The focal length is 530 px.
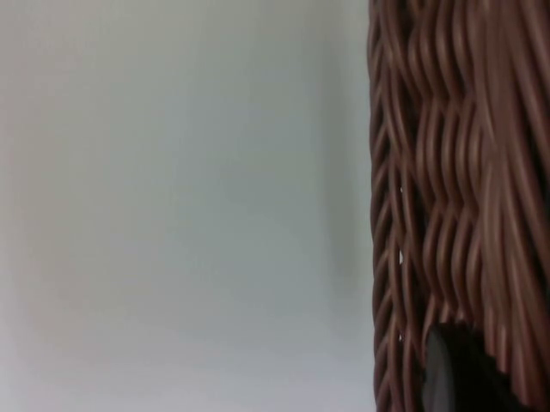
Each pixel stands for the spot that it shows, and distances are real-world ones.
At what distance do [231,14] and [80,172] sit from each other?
5.35 inches

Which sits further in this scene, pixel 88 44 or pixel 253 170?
pixel 253 170

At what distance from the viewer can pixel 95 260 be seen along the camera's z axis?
0.296 m

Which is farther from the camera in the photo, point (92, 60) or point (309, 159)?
point (309, 159)

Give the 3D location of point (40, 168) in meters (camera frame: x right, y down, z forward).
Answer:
(-0.127, -0.025, 0.284)

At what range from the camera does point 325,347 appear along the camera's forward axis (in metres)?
0.361

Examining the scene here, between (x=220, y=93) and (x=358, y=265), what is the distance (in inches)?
5.99

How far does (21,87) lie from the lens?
0.280m

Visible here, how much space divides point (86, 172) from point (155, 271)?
0.068 meters

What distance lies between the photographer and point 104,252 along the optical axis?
0.297m

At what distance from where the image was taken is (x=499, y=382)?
0.114 m

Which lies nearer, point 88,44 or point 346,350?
point 88,44

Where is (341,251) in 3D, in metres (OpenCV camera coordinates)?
(0.044, 0.025, 0.367)

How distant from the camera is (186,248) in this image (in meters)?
0.318

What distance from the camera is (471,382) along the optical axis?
0.116m

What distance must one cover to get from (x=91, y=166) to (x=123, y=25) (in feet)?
0.272

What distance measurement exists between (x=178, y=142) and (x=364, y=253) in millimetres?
153

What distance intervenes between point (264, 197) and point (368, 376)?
0.492 ft

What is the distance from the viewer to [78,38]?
0.293m

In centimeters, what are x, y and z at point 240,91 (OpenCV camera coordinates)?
(-2.4, -7.9, 33.4)

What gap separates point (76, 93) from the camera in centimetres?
29.2
